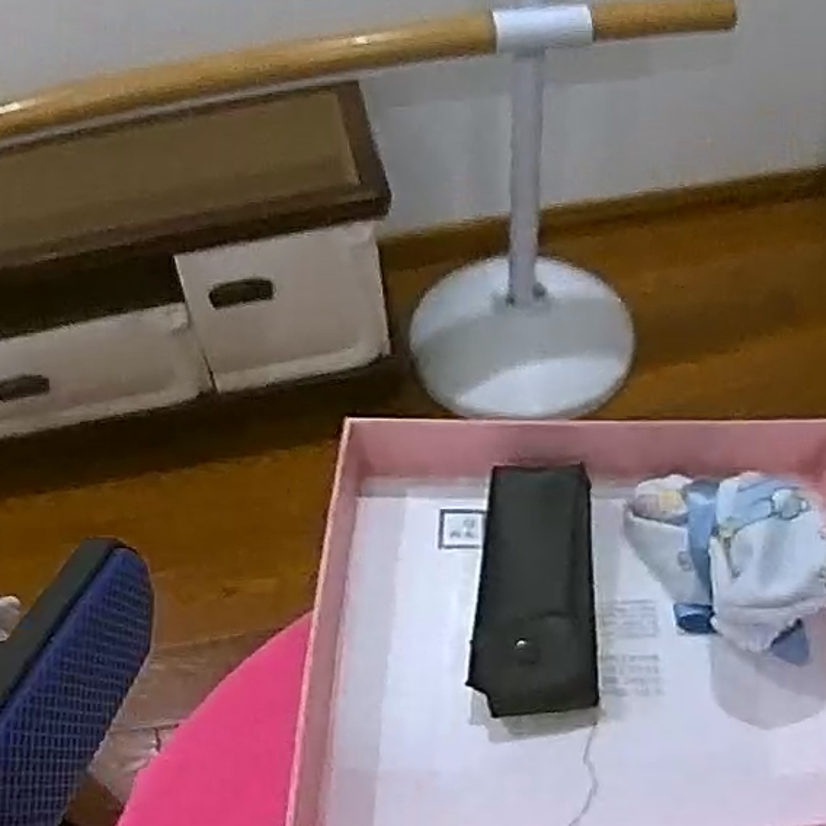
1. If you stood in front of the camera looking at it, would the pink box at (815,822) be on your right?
no
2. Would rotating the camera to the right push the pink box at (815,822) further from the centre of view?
no
